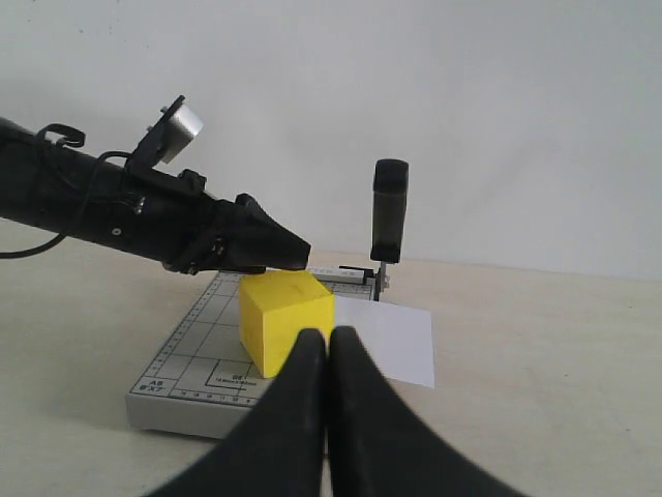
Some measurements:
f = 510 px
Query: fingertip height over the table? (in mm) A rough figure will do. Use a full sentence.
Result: To bring its tips level with the table, the hand must descend 230mm.
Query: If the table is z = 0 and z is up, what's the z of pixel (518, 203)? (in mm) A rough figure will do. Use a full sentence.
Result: Relative to the table, the height of pixel (518, 203) is 92mm.
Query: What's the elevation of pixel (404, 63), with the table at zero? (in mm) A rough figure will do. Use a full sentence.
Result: Measured up from the table, pixel (404, 63) is at 257mm.
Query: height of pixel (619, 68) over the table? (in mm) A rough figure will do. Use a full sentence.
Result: Measured up from the table, pixel (619, 68) is at 259mm.
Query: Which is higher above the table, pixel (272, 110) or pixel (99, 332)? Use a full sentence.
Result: The one that's higher is pixel (272, 110).
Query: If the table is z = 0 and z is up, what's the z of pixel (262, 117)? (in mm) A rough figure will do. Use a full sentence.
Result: Relative to the table, the height of pixel (262, 117) is 183mm.
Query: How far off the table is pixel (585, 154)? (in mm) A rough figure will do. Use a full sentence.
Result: Pixel (585, 154) is 160mm above the table.
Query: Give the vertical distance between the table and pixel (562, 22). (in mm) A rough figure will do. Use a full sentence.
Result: Measured up from the table, pixel (562, 22) is at 305mm.
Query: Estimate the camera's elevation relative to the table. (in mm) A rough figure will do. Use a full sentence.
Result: The lens's height over the table is 305mm.
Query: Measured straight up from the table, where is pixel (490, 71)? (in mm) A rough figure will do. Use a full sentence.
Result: Relative to the table, the height of pixel (490, 71) is 251mm.
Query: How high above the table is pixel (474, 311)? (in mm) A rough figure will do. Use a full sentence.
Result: Relative to the table, the height of pixel (474, 311) is 0mm.
